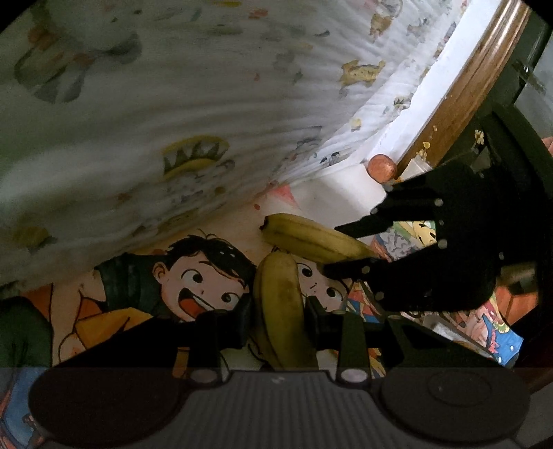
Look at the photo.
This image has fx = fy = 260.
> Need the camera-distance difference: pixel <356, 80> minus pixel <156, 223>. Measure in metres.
Roughly 0.04 metres farther from the camera.
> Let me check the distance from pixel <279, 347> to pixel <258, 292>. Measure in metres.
Around 0.04 metres, point to point.
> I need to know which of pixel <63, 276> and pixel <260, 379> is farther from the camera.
I think pixel <63, 276>.
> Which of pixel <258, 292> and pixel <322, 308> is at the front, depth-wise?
Pixel <322, 308> sits closer.
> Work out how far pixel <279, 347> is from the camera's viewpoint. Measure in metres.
Around 0.13 metres.
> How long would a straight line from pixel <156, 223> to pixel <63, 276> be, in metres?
Around 0.06 metres, point to point.
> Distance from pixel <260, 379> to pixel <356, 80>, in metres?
Approximately 0.19 metres.
